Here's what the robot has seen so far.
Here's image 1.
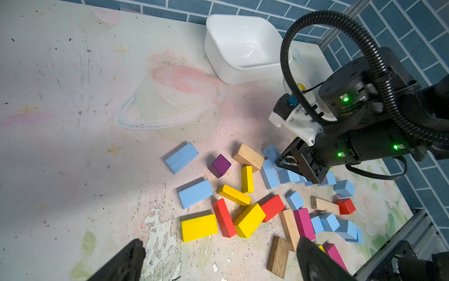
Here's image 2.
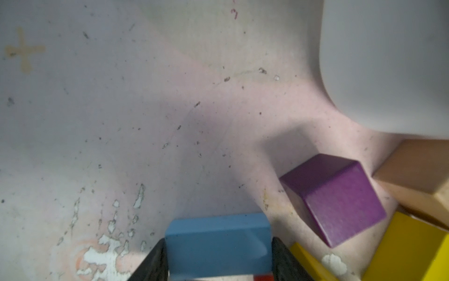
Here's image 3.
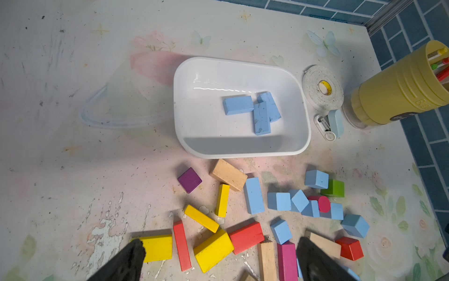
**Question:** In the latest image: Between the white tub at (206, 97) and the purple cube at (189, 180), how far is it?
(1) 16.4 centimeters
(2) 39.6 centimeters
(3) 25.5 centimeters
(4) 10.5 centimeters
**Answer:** 1

